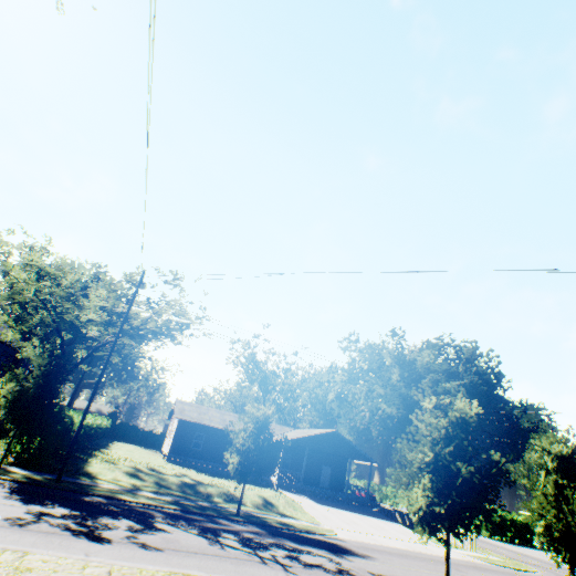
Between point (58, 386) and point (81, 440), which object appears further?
point (81, 440)

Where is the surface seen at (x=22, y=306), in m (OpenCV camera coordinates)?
(-52.78, 4.24, 69.58)

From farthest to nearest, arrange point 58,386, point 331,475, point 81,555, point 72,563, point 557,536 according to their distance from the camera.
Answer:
point 331,475 → point 58,386 → point 557,536 → point 81,555 → point 72,563

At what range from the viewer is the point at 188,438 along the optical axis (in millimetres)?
35455

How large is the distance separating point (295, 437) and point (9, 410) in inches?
959

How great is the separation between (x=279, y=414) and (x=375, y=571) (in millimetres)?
58773

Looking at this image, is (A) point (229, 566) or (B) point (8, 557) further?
(A) point (229, 566)

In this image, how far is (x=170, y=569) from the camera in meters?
9.42

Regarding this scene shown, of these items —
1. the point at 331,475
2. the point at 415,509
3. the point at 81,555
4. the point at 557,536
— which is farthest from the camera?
the point at 331,475

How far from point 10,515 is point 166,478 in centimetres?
1490

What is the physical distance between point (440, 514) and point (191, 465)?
33271 mm

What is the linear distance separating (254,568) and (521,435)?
7153 cm

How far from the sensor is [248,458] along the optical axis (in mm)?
19752

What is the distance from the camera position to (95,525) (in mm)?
11846

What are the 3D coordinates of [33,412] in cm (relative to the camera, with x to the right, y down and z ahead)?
(-1268, 634, 1714)

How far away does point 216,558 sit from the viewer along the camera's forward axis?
1126 cm

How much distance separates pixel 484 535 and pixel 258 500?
121ft

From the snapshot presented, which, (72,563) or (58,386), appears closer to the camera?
(72,563)

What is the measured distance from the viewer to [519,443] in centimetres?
6979

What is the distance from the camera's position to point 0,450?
21.0 meters

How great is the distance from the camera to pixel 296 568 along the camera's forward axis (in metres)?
12.2

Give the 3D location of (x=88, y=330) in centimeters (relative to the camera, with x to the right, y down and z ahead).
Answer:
(-1682, 376, 2951)

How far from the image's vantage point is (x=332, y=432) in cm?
3606
